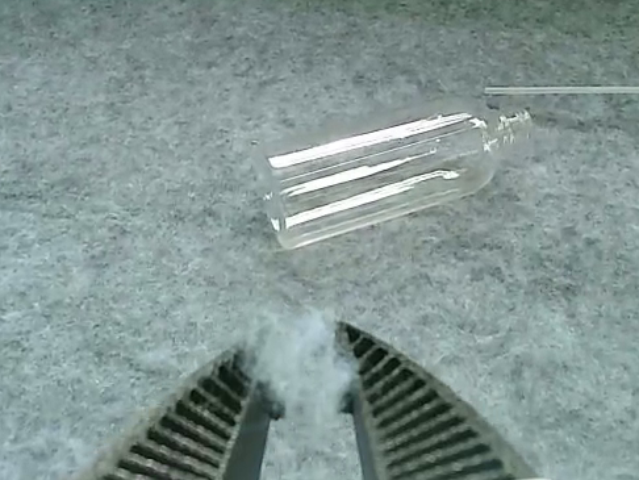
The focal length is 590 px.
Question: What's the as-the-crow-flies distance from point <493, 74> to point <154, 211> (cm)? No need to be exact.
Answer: 18

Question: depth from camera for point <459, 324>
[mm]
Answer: 225

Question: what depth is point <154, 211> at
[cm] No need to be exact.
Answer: 25

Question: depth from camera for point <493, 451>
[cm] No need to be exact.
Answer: 9

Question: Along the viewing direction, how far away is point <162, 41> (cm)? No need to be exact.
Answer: 30

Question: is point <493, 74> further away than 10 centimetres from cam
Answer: yes

